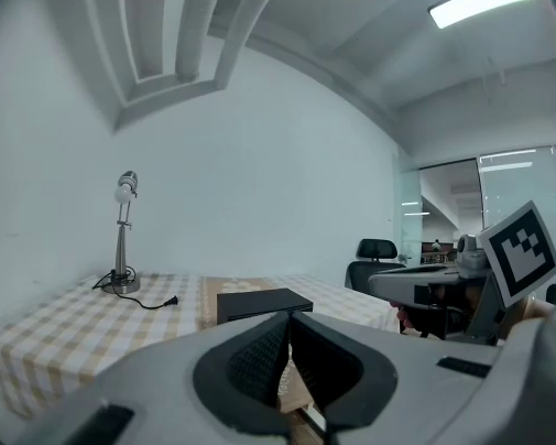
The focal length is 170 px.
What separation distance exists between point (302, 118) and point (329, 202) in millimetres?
668

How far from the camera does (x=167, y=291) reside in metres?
0.550

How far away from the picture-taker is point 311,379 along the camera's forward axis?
7.3cm

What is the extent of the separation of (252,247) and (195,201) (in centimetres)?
39.2

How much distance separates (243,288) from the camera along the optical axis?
70.9 centimetres

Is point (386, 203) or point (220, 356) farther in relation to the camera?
point (386, 203)

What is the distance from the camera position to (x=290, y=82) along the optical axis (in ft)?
3.620

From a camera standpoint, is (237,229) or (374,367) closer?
(374,367)

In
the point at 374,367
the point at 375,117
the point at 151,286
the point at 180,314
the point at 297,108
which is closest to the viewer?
the point at 374,367

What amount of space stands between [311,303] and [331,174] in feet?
3.579

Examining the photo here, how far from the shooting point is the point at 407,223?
1.783 metres

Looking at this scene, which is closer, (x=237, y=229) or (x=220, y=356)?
(x=220, y=356)

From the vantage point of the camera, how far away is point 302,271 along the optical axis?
1.059 meters

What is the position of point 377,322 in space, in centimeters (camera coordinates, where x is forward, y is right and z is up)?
(46.0, 34.0, -34.4)

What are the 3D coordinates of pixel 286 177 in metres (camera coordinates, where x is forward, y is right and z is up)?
(1.042, 0.055, 0.286)

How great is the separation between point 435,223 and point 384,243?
14.213 feet

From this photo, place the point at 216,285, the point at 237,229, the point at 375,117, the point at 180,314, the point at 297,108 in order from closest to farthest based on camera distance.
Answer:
1. the point at 180,314
2. the point at 216,285
3. the point at 237,229
4. the point at 297,108
5. the point at 375,117

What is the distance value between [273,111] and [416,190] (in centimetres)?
228.2

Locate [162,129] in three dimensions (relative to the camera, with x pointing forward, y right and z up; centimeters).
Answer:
(72.4, -61.3, 49.6)

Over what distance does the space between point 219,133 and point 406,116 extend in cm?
312.1

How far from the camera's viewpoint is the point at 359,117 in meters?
1.486

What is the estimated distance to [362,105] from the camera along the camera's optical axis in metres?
1.815

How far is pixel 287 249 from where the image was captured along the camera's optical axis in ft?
3.342
